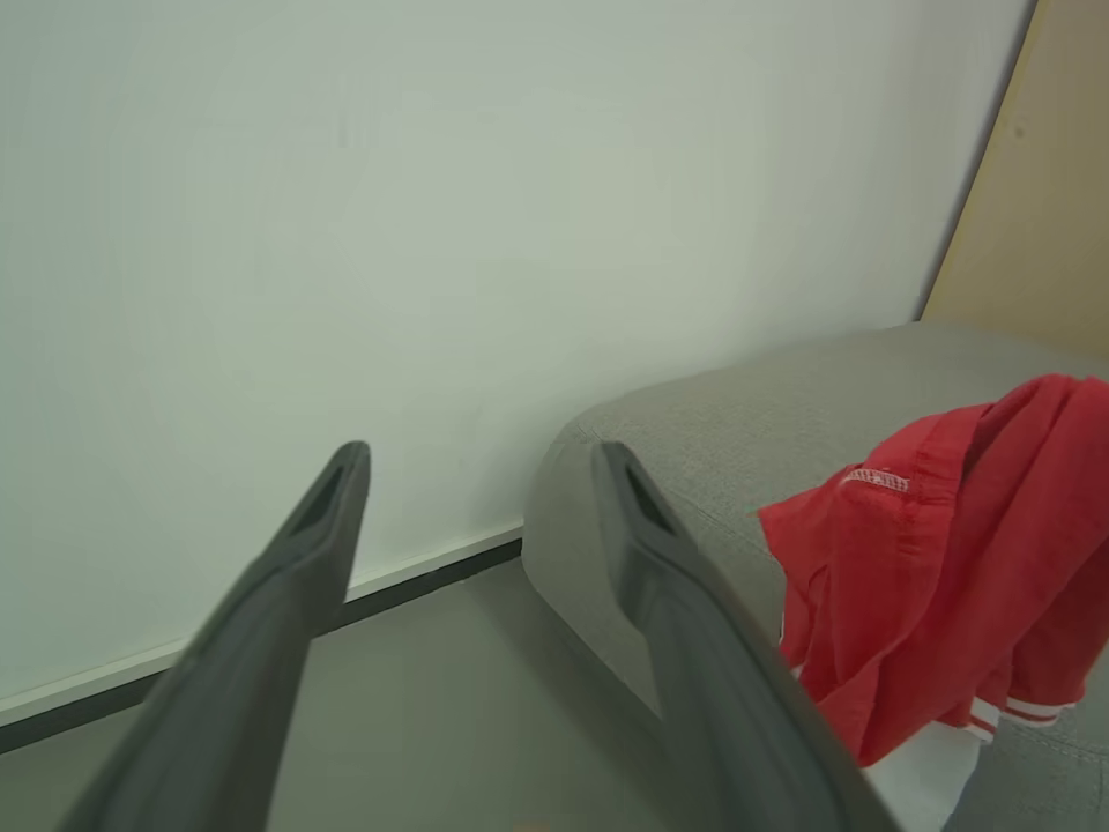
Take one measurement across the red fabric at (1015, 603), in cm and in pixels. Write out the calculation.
True size ≈ 14.6 cm
Edges: (949, 412), (1054, 712)
Apparent size = √((1054 - 949)² + (712 - 412)²) = 318 px
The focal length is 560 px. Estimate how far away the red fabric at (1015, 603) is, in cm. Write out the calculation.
Distance from the camera = focal length × true size / apparent size = 560 × 14.6 / 318 = 25.7 cm
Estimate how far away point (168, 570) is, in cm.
56.9
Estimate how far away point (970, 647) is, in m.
0.23
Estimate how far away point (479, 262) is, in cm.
62.4
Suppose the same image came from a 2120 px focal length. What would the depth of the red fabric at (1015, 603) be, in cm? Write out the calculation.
Distance from the camera = focal length × true size / apparent size = 2120 × 14.6 / 318 = 97.3 cm
